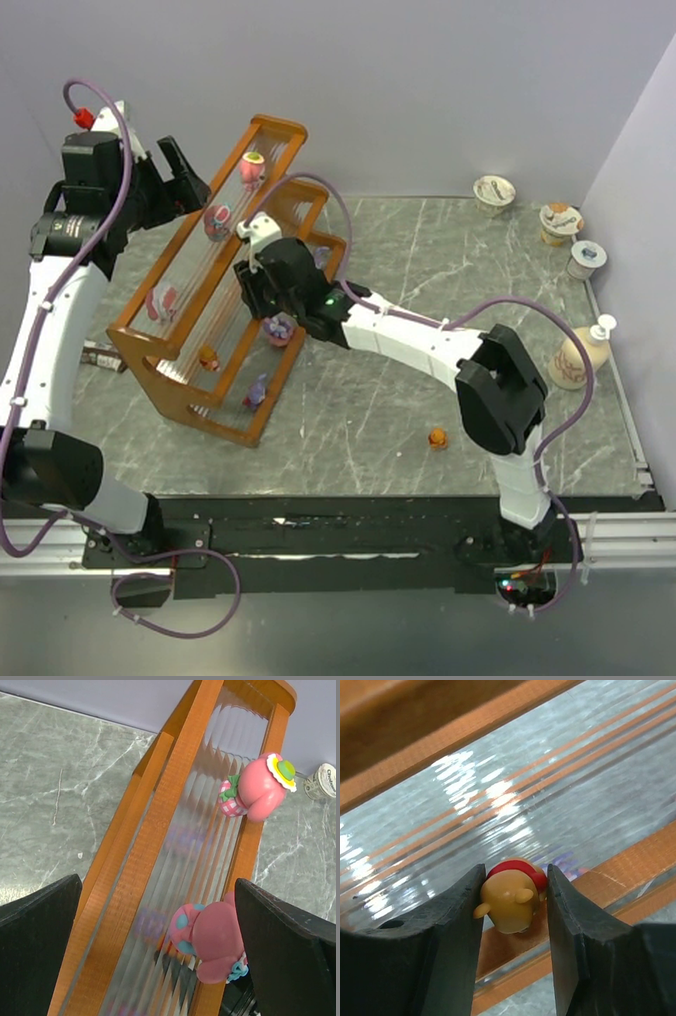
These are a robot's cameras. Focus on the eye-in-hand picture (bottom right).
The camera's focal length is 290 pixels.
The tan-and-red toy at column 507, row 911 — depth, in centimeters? 12.1 cm.
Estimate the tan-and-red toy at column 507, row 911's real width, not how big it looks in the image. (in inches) 1.1 in.
